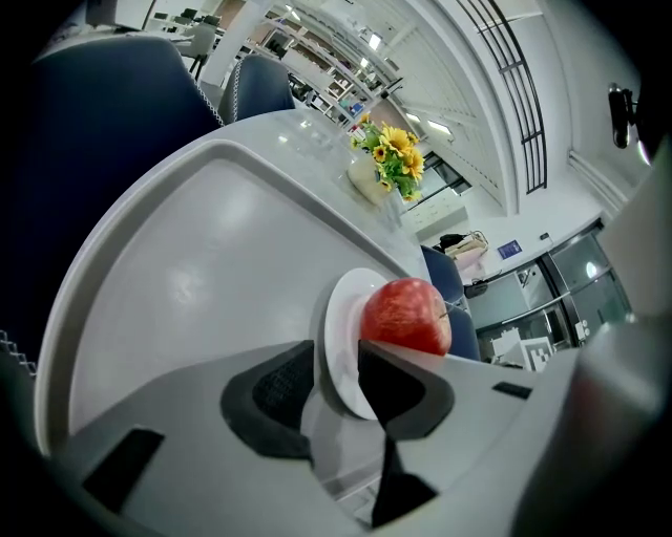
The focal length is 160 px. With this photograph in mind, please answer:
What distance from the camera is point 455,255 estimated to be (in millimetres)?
2602

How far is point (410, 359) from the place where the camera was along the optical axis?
0.073 meters

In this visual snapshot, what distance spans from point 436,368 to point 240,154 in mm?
223

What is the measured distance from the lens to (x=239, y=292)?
3.76 inches

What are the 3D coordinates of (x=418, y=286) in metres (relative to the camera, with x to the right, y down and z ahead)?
(0.069, 0.017, 0.123)

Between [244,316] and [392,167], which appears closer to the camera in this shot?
[244,316]

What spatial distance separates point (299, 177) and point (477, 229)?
4156 mm

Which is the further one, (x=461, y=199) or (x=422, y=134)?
(x=422, y=134)

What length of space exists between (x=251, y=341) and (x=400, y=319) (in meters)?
0.106

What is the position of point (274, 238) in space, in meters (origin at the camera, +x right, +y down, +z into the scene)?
(-0.052, -0.024, 0.132)

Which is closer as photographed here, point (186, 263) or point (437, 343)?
point (186, 263)

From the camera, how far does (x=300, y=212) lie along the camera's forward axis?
0.548 feet

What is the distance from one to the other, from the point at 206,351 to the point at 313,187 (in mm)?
256

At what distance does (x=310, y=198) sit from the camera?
17.0 centimetres

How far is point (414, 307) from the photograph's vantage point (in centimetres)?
11.4

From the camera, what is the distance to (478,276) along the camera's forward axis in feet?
7.742

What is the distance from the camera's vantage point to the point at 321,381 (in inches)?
4.20

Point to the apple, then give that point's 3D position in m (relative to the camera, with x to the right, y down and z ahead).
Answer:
[406, 314], at (0.055, 0.037, 0.114)
